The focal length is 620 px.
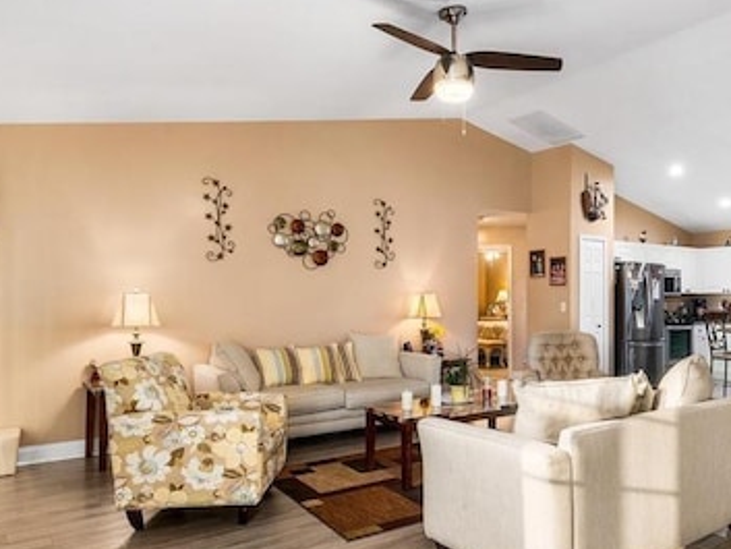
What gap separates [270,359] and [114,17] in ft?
9.67

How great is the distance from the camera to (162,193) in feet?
19.8

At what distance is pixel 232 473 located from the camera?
11.7 ft

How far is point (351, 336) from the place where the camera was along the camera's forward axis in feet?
21.3

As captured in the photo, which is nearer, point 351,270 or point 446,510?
point 446,510

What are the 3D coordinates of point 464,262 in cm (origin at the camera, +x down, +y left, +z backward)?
(-14, -119, -725)

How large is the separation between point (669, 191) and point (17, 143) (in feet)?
23.8

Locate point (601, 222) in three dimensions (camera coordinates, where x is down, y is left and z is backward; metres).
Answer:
(-0.65, -2.94, -7.42)

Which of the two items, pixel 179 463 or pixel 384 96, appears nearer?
pixel 179 463

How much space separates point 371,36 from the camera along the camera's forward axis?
14.8 feet

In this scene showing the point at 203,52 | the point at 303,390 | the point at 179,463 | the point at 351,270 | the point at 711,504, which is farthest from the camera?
the point at 351,270

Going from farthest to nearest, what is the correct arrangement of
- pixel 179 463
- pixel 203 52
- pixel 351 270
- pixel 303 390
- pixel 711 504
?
pixel 351 270 > pixel 303 390 > pixel 203 52 > pixel 179 463 > pixel 711 504

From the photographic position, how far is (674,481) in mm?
2590

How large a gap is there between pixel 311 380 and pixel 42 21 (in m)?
3.31

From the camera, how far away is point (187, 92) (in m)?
5.39

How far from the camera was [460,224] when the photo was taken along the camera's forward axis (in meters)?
7.22

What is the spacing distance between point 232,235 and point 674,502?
472 cm

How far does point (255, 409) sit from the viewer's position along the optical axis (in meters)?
3.67

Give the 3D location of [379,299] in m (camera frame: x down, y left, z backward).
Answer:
(0.28, -0.19, -6.81)

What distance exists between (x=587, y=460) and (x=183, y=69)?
3.99m

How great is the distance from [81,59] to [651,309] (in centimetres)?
641

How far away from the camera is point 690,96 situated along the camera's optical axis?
5501 mm

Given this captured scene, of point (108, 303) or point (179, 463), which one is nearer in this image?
point (179, 463)
